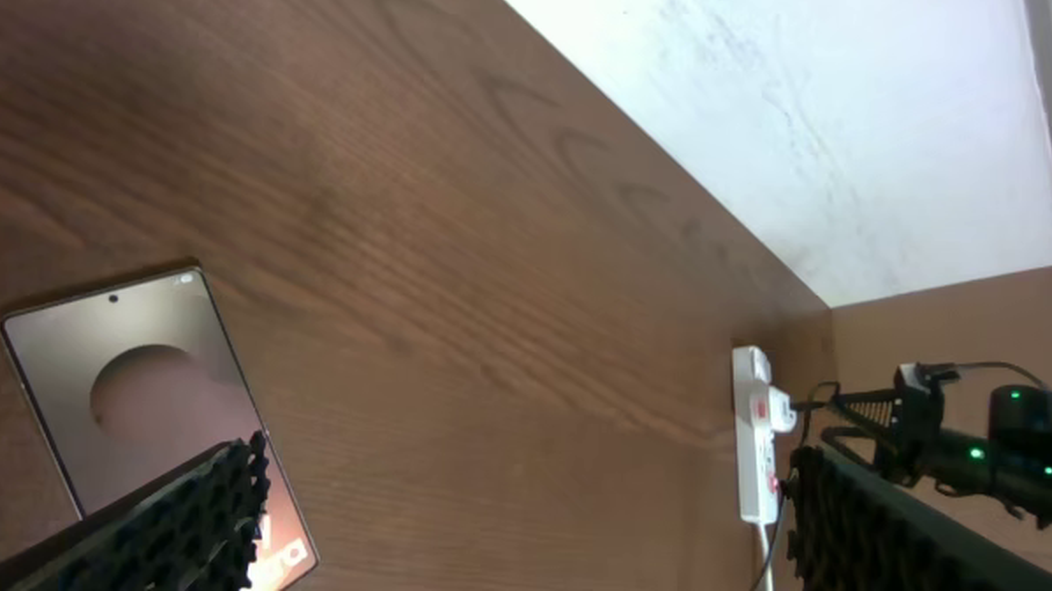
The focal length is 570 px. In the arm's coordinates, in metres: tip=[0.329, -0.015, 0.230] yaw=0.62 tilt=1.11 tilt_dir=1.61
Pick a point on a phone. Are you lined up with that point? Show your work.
Phone: pixel (120, 350)
Going straight down, the gripper lands at: (128, 489)
Offset right in the picture ≈ -0.019 m
Offset up in the picture ≈ 0.056 m
Picture right, in the arm's axes = (cos(yaw), sin(yaw)) = (cos(0.62), sin(0.62)) = (0.814, 0.581)
Picture up, in the arm's axes = (-sin(yaw), cos(yaw)) = (-0.581, 0.814)
Move = offset right × picture right + offset up × picture up = -0.019 × (0.814, 0.581) + 0.056 × (-0.581, 0.814) = (-0.048, 0.035) m
Target = tip + move = (0.329, -0.015) + (-0.048, 0.035) = (0.281, 0.020) m
Distance to move = √((-0.048)² + 0.035²) = 0.059 m
Lined up (within 0.02 m)? 0.059 ≥ 0.02, so no
